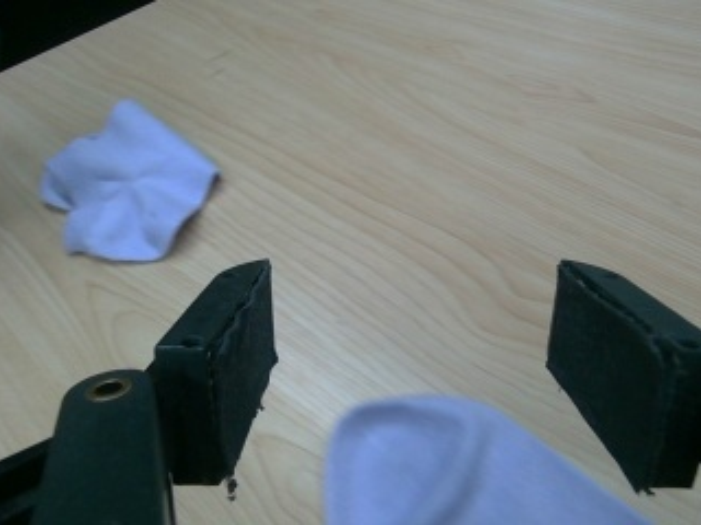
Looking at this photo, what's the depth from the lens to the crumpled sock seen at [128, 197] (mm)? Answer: From where the picture was taken, the crumpled sock seen at [128, 197] is about 271 mm away.
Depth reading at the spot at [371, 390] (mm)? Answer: In this image, the depth of the spot at [371, 390] is roughly 191 mm.
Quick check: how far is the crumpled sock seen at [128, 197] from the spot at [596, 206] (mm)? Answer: The straight-line distance between the crumpled sock seen at [128, 197] and the spot at [596, 206] is 253 mm.
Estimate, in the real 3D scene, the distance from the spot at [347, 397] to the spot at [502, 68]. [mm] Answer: The real-world distance between the spot at [347, 397] and the spot at [502, 68] is approximately 257 mm.
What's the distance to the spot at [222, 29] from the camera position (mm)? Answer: In this image, the depth of the spot at [222, 29] is roughly 415 mm.
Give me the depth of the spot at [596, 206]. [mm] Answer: The picture puts the spot at [596, 206] at a depth of 237 mm.
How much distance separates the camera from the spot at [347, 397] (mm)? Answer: From the viewpoint of this photo, the spot at [347, 397] is 190 mm away.
